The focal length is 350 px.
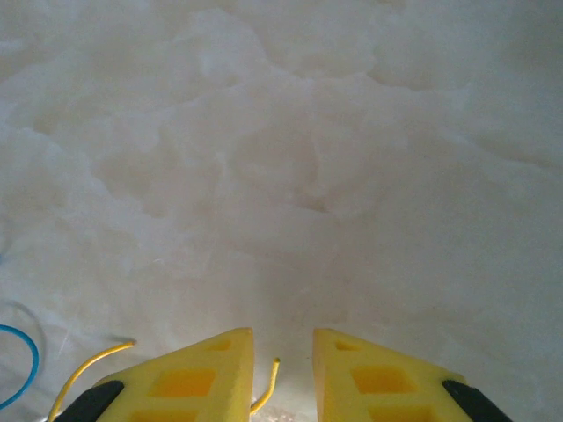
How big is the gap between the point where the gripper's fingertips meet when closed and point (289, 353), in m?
0.018

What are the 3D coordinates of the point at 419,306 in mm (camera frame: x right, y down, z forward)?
(40, 27, 102)

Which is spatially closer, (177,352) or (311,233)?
(177,352)

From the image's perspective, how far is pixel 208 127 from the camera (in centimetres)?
11.8

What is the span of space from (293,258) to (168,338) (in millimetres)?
52

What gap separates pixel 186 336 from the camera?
0.117 meters

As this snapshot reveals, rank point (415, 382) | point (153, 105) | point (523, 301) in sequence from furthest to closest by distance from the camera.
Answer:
point (153, 105) > point (523, 301) > point (415, 382)

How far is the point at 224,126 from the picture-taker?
0.117 m

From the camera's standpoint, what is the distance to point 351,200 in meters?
0.107

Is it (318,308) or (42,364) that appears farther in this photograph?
(42,364)

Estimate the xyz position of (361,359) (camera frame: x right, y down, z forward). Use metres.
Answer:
(0.017, 0.030, 0.073)

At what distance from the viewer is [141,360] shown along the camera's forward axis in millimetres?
121

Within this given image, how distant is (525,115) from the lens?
0.097 meters

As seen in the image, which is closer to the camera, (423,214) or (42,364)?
(423,214)

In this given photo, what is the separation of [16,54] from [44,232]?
7.3 centimetres

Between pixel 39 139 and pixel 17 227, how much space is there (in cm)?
3.6

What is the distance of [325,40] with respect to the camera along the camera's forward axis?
0.362ft

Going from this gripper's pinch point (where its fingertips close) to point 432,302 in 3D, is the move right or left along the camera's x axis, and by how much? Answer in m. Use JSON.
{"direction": "right", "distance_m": 0.043}

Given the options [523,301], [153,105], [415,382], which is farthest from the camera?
[153,105]

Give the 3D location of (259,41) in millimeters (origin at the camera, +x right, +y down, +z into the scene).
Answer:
(-8, -58, 115)

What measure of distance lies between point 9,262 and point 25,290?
0.013 meters

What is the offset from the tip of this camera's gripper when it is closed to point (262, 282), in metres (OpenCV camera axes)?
(-0.007, -0.013, 0.019)

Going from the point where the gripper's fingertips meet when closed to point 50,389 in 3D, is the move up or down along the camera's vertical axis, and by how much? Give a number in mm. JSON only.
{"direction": "down", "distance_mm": 30}

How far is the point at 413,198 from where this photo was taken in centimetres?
10.3

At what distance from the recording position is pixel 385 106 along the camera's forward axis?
10.5 cm

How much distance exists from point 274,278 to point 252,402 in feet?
0.135

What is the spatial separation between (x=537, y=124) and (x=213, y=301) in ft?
0.364
